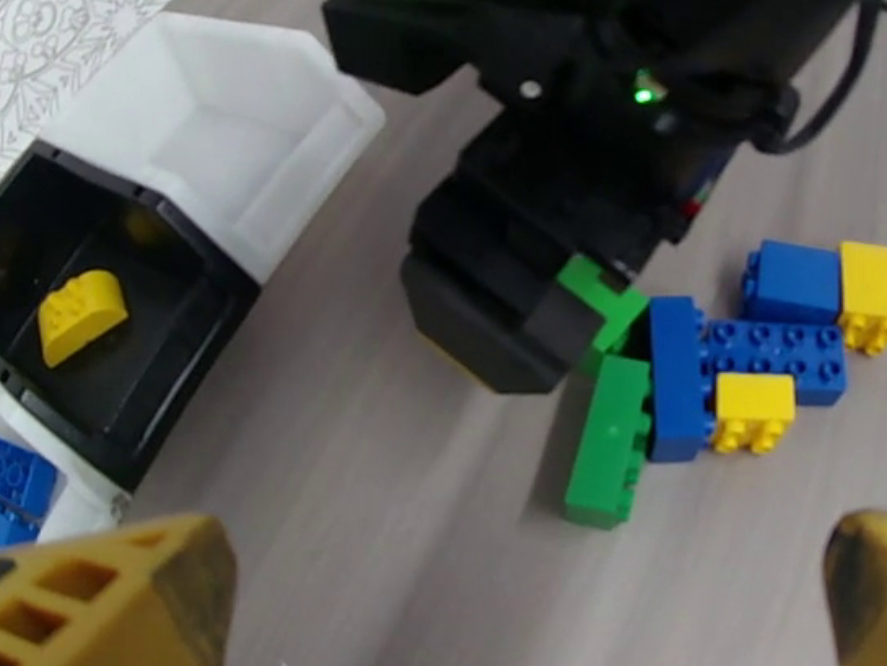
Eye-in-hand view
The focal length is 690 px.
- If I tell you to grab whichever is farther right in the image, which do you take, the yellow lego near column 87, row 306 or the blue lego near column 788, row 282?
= the blue lego
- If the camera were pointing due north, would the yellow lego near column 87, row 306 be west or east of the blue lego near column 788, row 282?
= west
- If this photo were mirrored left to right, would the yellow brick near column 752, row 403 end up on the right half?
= no
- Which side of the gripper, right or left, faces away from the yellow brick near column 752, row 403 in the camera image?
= left
